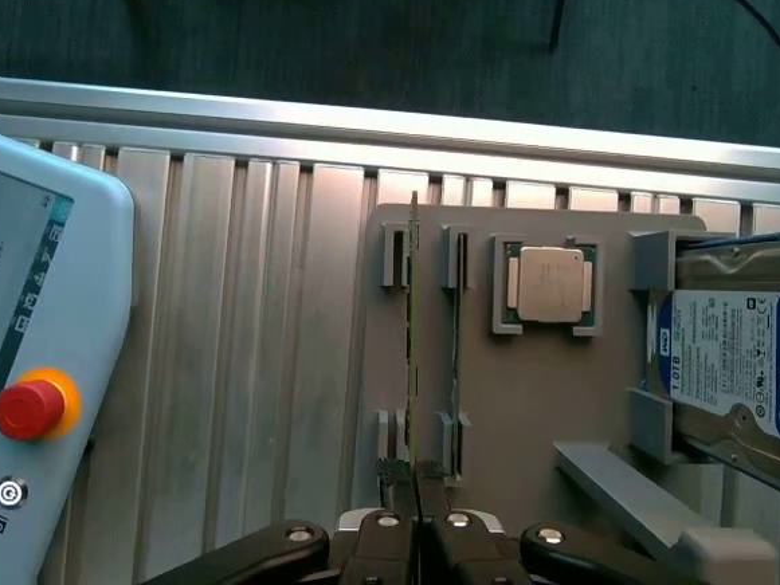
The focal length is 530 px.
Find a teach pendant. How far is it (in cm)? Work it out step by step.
Pixel: (12, 277)
Opposite edges: (46, 153), (46, 553)
Apparent size = 553 - 153 = 400 px
Real size ≈ 21.5 cm
Depth = focal length × real size / apparent size = 530 × 21.5 / 400 = 28.5 cm
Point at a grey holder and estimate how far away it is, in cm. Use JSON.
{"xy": [522, 396], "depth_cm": 31.7}
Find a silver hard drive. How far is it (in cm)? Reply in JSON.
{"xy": [732, 370], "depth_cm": 24.0}
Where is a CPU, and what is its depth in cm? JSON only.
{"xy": [552, 285], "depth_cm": 30.6}
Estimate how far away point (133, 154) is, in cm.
32.1
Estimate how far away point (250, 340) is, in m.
0.320
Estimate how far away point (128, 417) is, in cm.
31.6
